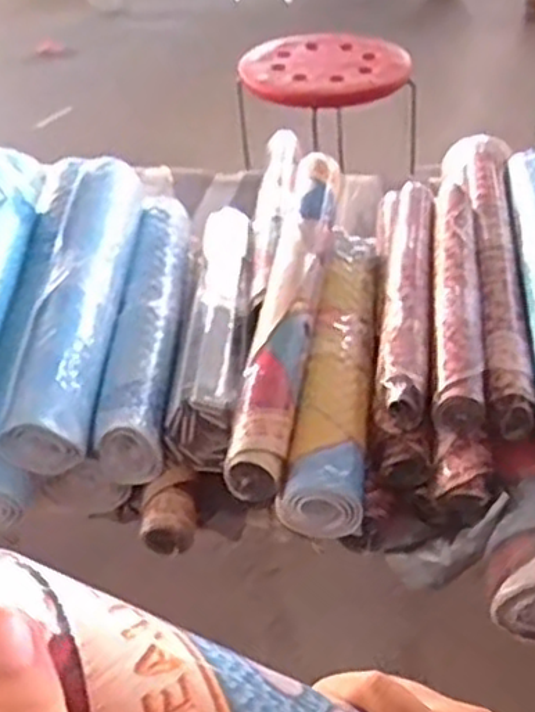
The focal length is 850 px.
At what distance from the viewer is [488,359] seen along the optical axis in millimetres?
763

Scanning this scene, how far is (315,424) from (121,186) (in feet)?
1.404

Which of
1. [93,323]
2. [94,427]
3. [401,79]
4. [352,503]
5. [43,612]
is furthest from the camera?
[401,79]

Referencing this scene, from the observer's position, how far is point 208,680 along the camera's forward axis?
276mm

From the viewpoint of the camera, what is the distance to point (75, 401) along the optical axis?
769 millimetres

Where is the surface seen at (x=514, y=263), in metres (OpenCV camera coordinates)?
(0.258, -0.094, 0.893)

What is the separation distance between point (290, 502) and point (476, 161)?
1.926 feet

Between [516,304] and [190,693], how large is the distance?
0.655 m

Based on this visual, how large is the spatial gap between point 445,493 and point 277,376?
18.2cm

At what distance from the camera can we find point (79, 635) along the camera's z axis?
9.78 inches

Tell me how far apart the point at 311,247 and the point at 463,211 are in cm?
17.7

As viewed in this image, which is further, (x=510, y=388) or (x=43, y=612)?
(x=510, y=388)

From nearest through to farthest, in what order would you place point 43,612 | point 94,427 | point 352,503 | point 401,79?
point 43,612
point 352,503
point 94,427
point 401,79

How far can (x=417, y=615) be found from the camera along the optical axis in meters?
0.966

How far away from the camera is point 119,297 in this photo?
910 millimetres

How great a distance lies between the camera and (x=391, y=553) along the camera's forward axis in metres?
0.781

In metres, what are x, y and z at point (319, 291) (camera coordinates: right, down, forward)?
(0.054, -0.061, 0.884)

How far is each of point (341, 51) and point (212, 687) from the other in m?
1.730

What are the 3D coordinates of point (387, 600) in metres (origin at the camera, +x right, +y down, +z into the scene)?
(0.142, 0.291, 0.972)

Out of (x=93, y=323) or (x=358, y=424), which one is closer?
(x=358, y=424)

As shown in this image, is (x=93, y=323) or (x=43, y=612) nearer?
(x=43, y=612)

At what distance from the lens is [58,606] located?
24.8cm

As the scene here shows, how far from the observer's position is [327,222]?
3.230 ft
